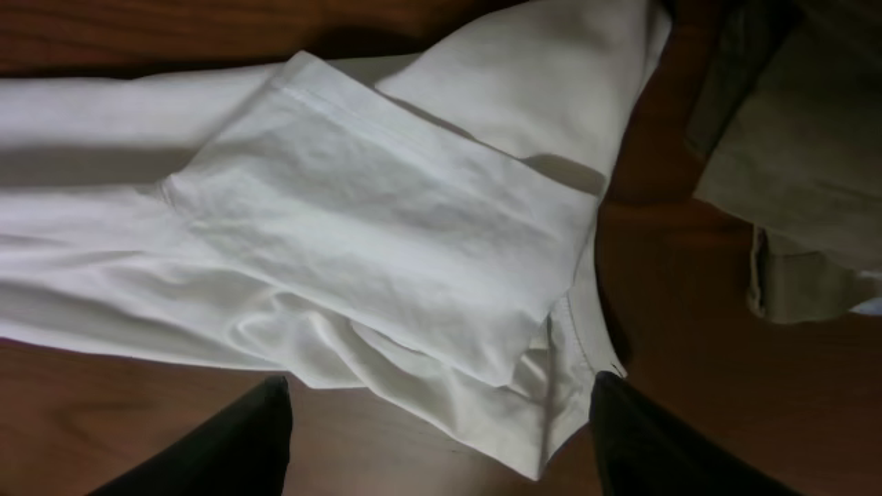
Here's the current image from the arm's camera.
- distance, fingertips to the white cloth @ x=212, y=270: 19.3 cm
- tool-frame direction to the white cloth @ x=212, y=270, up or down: down
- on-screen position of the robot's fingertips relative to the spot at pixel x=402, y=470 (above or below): above
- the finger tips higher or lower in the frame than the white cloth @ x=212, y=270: lower
